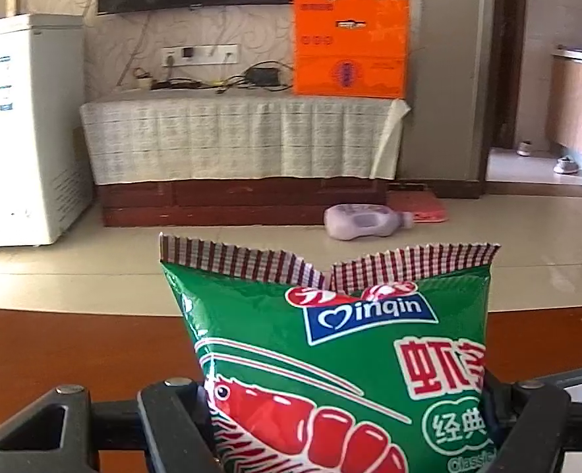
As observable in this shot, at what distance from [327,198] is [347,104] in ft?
1.243

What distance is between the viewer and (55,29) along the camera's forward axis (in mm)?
1637

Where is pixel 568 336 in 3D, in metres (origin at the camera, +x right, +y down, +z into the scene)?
(0.273, 0.100, 0.428)

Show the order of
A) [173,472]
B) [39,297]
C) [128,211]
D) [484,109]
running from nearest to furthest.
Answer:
[173,472] → [39,297] → [128,211] → [484,109]

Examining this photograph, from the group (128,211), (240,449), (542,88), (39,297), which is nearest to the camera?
(240,449)

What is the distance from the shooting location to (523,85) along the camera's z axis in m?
3.325

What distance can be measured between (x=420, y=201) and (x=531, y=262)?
0.588 m

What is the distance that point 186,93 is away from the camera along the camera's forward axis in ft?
6.291

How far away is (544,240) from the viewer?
5.974 ft

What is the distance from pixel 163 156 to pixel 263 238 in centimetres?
50.0

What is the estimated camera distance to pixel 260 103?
175.3 cm

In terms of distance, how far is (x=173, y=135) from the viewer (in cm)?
180.5

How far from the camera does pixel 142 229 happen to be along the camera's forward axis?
1.930 metres

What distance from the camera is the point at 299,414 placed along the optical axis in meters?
0.098

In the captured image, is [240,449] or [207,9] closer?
[240,449]

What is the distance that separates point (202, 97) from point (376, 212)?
779mm

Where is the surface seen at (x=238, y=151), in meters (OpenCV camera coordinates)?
(-0.200, -0.318, 1.829)

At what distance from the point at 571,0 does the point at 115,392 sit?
13.133ft

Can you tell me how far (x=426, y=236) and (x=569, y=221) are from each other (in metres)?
0.769

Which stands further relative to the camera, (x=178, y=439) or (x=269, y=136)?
(x=269, y=136)

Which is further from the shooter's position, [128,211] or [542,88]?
[542,88]

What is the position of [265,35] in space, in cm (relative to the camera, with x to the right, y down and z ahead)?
(-13.2, -88.7, 206.4)

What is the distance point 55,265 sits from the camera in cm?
163.7
